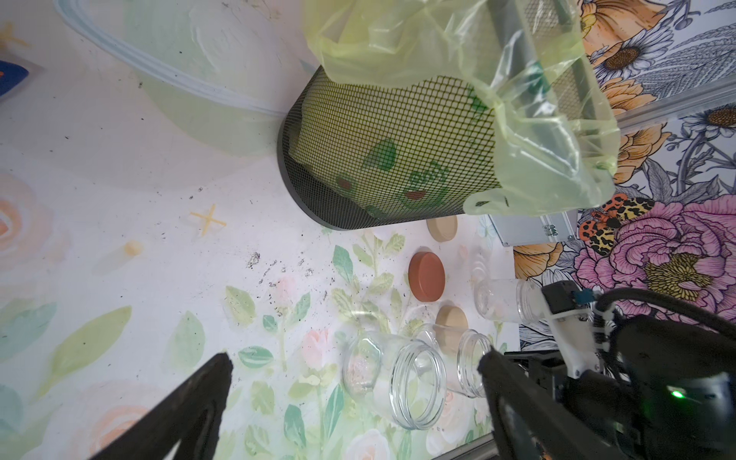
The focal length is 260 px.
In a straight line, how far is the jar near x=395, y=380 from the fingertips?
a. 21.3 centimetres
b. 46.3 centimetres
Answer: a. 21.3 centimetres
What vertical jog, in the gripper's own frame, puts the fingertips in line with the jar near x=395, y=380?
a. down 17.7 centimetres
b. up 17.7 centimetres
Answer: a. down 17.7 centimetres
